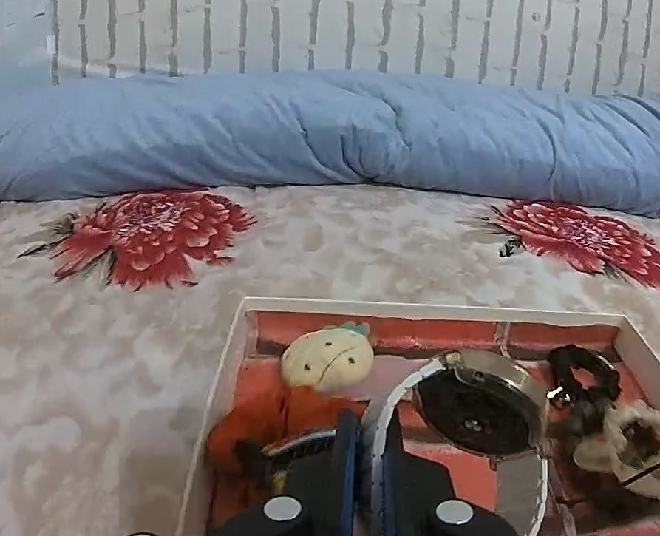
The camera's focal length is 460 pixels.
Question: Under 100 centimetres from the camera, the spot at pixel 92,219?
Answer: Yes

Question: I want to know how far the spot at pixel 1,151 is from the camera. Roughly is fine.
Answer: About 60 centimetres

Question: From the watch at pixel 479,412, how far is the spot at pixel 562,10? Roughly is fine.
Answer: About 117 centimetres

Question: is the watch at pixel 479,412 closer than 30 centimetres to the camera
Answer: Yes

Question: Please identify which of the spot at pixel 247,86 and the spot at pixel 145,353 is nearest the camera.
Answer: The spot at pixel 145,353

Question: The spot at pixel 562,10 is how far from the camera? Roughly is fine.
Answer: About 91 centimetres

